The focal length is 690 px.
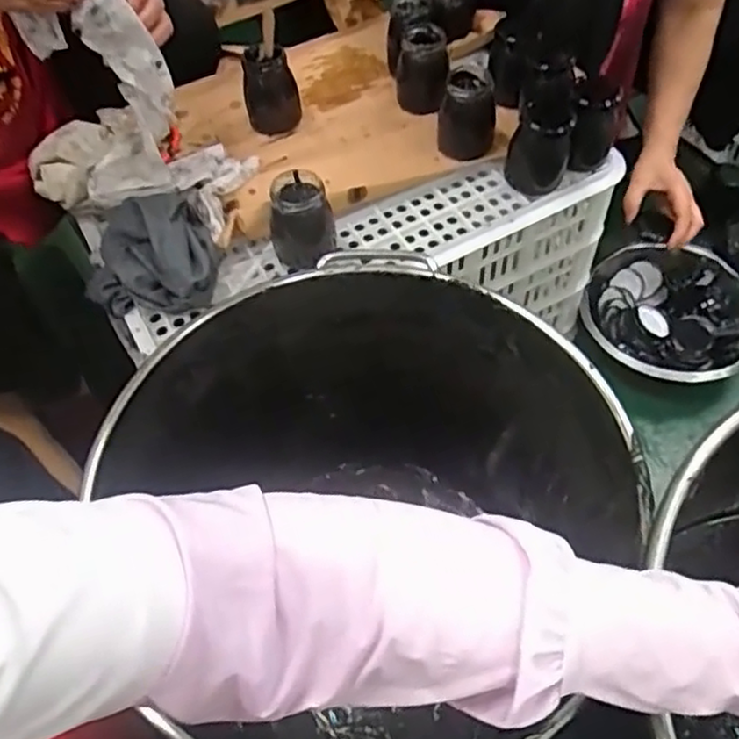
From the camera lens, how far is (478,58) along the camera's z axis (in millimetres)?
947

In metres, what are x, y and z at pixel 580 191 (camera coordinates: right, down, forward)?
(0.239, -0.201, 0.776)

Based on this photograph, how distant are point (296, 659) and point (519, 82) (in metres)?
0.730

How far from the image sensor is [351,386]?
2.530 feet

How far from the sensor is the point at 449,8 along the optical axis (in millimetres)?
892

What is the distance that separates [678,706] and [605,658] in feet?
0.121

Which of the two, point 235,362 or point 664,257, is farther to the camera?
point 664,257

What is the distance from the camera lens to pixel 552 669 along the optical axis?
28.6 centimetres

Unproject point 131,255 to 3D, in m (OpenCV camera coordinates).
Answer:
(-0.248, -0.118, 0.714)

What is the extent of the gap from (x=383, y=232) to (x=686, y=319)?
50.6 cm

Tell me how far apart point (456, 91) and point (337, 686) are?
655 mm

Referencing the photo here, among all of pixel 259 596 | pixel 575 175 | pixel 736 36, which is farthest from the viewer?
pixel 736 36

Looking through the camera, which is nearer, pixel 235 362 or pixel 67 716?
pixel 67 716

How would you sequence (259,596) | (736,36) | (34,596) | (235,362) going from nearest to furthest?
(34,596) < (259,596) < (235,362) < (736,36)

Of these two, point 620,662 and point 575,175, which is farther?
point 575,175

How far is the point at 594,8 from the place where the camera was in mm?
818

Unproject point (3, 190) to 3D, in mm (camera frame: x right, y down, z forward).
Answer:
(-425, -208, 798)

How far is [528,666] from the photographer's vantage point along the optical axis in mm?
282

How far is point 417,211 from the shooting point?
0.790 metres

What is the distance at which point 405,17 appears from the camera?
854mm

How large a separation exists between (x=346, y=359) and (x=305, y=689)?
0.441m

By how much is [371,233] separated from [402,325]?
0.135 meters

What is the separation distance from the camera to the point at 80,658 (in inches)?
8.90
